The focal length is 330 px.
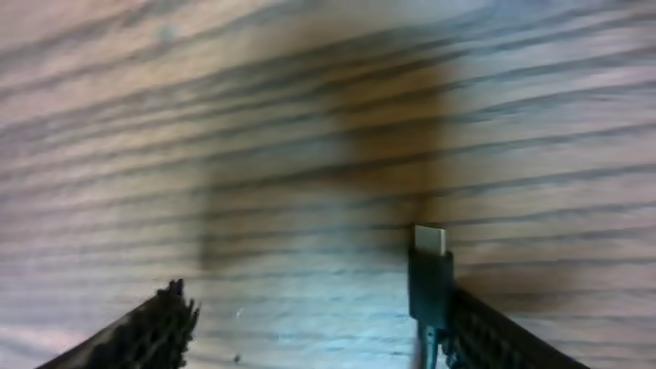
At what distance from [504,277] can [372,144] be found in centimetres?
5.4

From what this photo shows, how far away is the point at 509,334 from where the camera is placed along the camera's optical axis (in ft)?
0.22

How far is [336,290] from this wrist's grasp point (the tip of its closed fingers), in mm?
10

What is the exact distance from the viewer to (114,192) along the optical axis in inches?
4.25

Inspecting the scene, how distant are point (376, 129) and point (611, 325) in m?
0.09

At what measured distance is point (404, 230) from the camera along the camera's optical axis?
9.5 centimetres

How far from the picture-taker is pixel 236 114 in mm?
94

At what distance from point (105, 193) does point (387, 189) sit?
0.299 ft

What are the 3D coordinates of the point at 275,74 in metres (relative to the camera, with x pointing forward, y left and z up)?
(0.089, 0.013, 0.029)

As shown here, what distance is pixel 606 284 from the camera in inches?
3.54

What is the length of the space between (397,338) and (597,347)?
0.186 feet

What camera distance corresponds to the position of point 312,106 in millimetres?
90

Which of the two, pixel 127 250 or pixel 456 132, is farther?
pixel 127 250

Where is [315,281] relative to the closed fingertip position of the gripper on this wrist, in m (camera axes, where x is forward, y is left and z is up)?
(0.010, 0.003, 0.004)

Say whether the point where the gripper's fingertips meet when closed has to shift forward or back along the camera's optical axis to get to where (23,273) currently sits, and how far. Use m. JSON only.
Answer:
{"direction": "forward", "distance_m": 0.030}

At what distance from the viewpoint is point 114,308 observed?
12.2 centimetres

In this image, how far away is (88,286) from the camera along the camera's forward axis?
0.398 feet

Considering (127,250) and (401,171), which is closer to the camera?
(401,171)

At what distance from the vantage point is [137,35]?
0.302 feet

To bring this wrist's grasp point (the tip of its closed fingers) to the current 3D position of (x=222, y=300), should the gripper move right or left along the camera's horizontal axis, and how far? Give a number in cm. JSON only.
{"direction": "left", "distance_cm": 3.5}

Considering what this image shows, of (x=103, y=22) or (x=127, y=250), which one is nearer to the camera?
(x=103, y=22)

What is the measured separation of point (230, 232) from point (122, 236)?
4.0cm

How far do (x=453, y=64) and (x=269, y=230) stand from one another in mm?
69

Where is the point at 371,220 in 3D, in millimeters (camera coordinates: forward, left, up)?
(96, -13, -11)

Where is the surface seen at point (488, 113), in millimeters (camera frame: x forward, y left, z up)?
(83, -41, 17)
